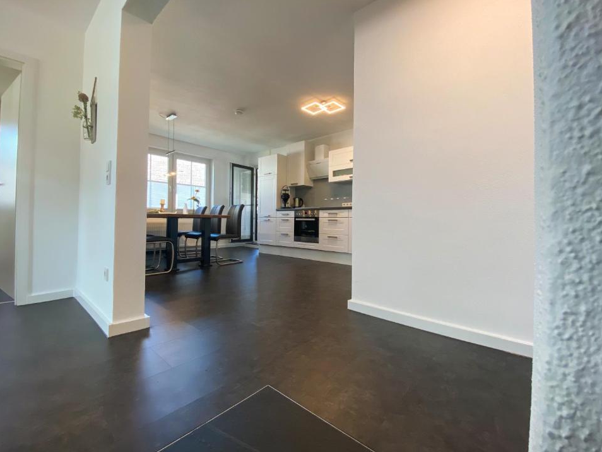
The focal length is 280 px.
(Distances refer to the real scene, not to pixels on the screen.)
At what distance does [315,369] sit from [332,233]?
11.2 ft

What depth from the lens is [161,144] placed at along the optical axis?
5.91 metres

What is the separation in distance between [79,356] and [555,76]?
2013mm

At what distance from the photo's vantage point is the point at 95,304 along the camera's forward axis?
202cm

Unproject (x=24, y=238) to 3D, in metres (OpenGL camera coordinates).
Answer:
(-2.28, -0.10, -2.28)

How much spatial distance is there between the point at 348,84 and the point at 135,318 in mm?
3399

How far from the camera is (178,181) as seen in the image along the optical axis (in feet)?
20.9

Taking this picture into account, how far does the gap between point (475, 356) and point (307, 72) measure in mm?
3182

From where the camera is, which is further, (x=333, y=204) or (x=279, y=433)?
(x=333, y=204)

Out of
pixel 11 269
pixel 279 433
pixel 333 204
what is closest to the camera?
pixel 279 433

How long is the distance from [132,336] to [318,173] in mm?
4681

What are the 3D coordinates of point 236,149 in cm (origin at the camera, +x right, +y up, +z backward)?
(-162, 195, -695)

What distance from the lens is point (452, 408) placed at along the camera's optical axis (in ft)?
3.69

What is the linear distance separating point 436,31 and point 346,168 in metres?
3.16

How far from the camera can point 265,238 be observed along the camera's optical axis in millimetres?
5941

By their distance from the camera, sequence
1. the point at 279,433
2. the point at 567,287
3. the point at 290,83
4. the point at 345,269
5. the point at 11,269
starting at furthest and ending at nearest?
the point at 345,269, the point at 290,83, the point at 11,269, the point at 279,433, the point at 567,287

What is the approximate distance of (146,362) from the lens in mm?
1423

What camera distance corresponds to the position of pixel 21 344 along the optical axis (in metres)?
1.58

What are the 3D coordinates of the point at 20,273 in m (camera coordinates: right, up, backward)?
(-2.29, -0.38, -2.27)

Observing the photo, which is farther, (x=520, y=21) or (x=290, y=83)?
(x=290, y=83)

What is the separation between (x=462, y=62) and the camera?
5.74ft

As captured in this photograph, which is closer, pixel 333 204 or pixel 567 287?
pixel 567 287

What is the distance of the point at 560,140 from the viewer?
24 cm
